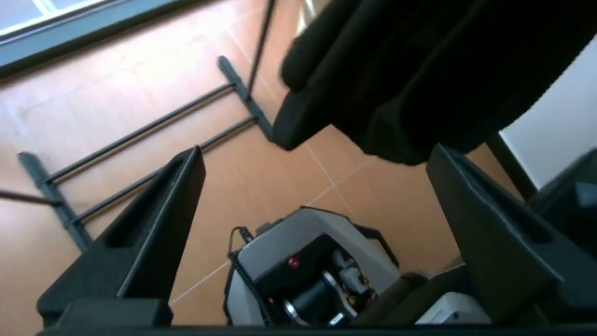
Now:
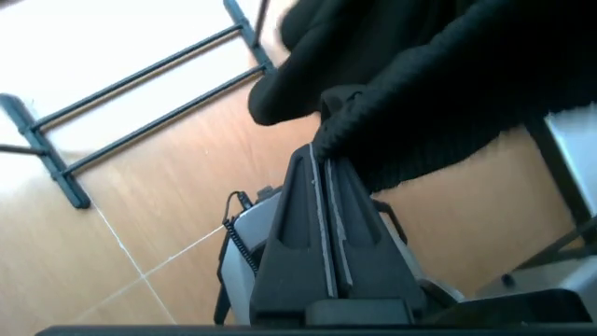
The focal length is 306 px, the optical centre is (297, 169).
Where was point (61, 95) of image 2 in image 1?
[74, 151]
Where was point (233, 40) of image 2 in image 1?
[228, 95]
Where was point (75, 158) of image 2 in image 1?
[85, 207]
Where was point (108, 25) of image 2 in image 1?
[119, 88]
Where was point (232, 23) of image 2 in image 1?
[227, 82]
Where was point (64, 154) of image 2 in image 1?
[75, 204]
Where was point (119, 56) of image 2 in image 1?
[128, 114]
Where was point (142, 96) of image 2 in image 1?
[148, 148]
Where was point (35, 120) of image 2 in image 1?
[50, 174]
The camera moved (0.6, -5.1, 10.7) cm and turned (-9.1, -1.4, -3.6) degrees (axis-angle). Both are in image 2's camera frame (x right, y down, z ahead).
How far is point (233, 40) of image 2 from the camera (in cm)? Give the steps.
In image 1: (228, 95)
Lens distortion: small
With the camera's turn undone = (228, 95) rotated by (9.1, 1.4, 3.6) degrees = (239, 37)
Parallax in x = 239 − 233 = 6 px, too small to triangulate
Depth by eye ≈ 121.2 cm
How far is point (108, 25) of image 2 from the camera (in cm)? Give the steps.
In image 1: (119, 88)
Lens distortion: small
With the camera's turn undone = (119, 88) rotated by (9.1, 1.4, 3.6) degrees = (126, 23)
Parallax in x = 126 − 108 = 18 px
Pixels from centre = 126 − 297 = -171 px
Depth = (focal length × move right − pixels from centre × move ahead) ÷ parallax = (306 × 0.6 − (-171) × 10.7) ÷ 18 = (183.6 − (-1829.7)) ÷ 18 = 2013.3 ÷ 18 = 111.8 cm
